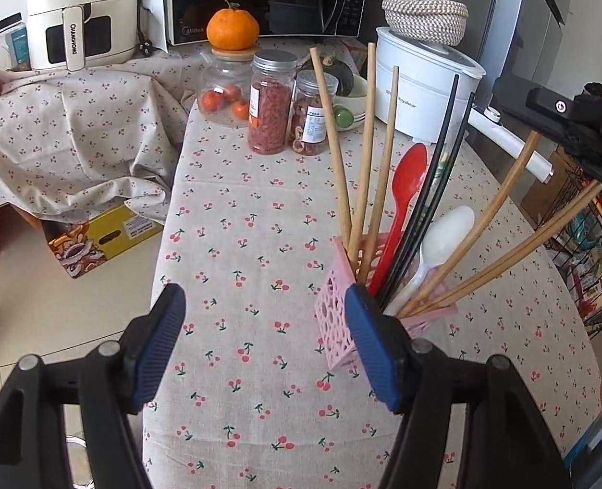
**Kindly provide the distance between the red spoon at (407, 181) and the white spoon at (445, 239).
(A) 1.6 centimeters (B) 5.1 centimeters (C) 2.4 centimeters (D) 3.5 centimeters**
(B)

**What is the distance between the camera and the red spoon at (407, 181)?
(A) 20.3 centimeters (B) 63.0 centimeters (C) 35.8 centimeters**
(A)

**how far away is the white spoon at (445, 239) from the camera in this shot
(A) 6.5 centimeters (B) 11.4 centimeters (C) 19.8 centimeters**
(C)

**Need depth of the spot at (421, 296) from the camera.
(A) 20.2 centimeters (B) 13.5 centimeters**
(A)

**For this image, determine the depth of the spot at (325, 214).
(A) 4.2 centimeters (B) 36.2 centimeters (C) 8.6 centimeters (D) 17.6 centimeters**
(B)

